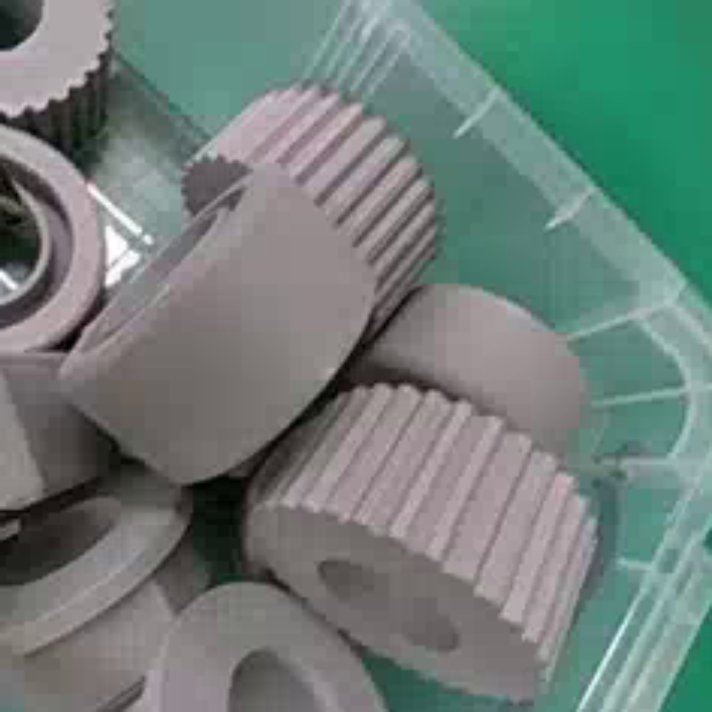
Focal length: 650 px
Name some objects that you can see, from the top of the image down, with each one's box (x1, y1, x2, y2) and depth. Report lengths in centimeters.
gray ribbed gear: [184, 84, 440, 320]; 23.5 cm
gray flanged bushing: [60, 169, 374, 483]; 17.5 cm
gray flanged bushing: [347, 284, 588, 456]; 25.0 cm
gray flanged bushing: [244, 386, 597, 703]; 17.3 cm

